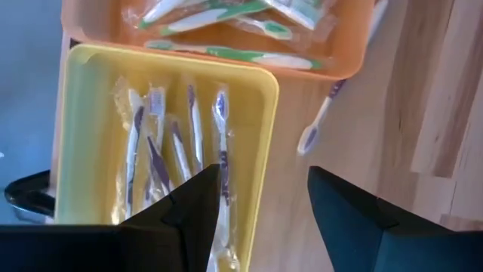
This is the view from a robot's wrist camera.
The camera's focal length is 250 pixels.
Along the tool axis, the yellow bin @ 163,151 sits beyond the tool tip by 145 millimetres.
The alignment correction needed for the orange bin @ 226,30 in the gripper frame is 28 millimetres to the left and 74 millimetres up.
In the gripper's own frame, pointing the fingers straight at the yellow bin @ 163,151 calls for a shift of 96 millimetres to the left and 47 millimetres down.
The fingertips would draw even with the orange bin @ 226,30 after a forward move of 178 millimetres.
